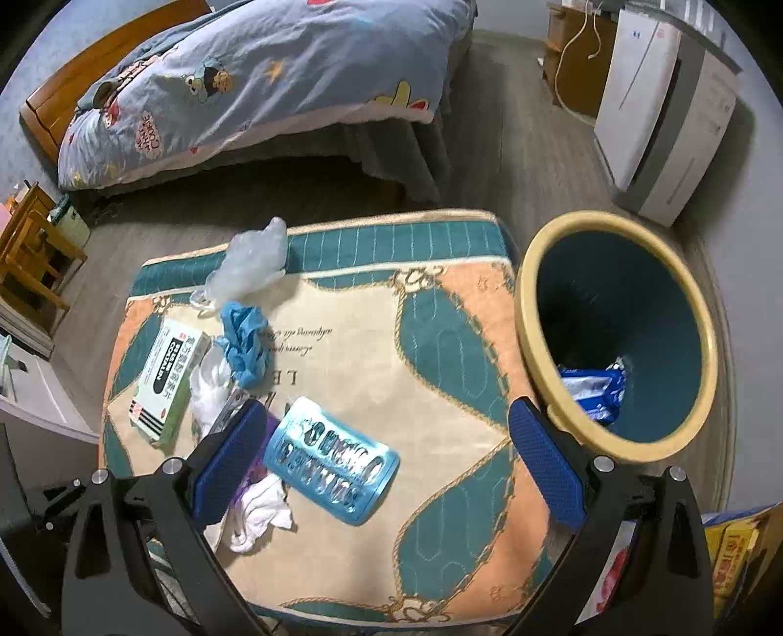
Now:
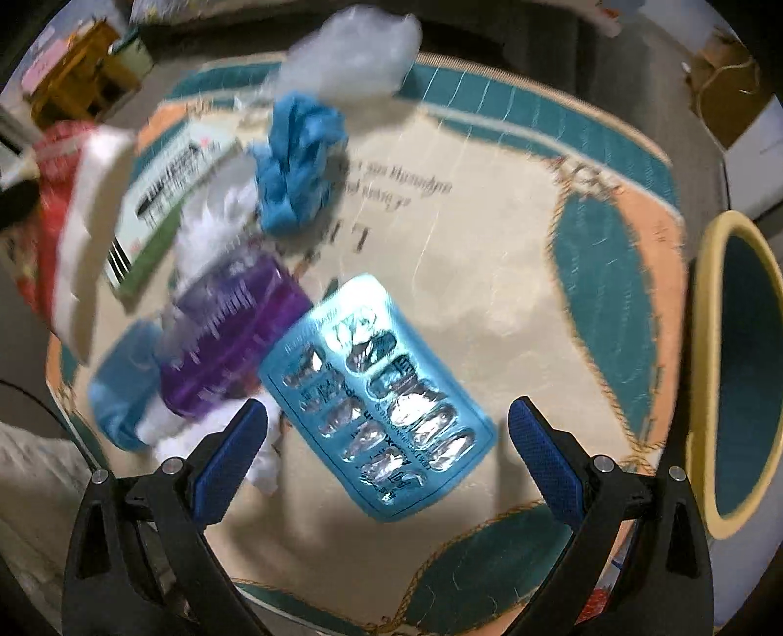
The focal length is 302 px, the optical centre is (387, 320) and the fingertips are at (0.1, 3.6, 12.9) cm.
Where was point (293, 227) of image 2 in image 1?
[256, 382]
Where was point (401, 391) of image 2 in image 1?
[335, 448]
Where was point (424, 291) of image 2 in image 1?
[332, 394]
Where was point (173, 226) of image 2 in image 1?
[185, 396]
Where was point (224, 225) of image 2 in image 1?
[217, 389]
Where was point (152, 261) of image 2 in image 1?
[176, 419]
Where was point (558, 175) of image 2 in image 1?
[395, 288]
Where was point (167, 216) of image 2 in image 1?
[177, 390]
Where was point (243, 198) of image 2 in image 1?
[222, 371]
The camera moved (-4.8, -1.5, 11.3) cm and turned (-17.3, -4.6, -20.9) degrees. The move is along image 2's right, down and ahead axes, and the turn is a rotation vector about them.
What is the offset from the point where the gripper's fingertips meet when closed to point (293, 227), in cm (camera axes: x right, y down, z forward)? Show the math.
Same point in image 1: (256, 382)
Lens distortion: too large to triangulate
Depth by eye ≈ 13.8 cm
Right of the camera ≈ -4.6 cm
Down from the camera ≈ -4.6 cm
Offset = (right, down, depth) - fingertips = (-4.6, -4.6, 13.8) - (0.1, 3.6, 12.9) = (-4.7, -8.2, 0.9) cm
Would the fingertips close on that exact spot? no
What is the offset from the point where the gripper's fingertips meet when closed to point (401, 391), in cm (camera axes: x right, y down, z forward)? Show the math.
Same point in image 1: (335, 448)
Lens distortion: too large to triangulate
Depth by eye ≈ 12.0 cm
Right of the camera = (x - centre x) · depth / focal length = (401 - 387) · 12.0 / 302 = 0.6 cm
Down from the camera = (y - centre y) · depth / focal length = (391 - 320) · 12.0 / 302 = 2.8 cm
Offset = (right, down, depth) - fingertips = (0.6, 2.8, 12.0) - (0.1, 3.6, 12.9) = (0.5, -0.8, -0.9) cm
Would the fingertips close on that exact spot? yes
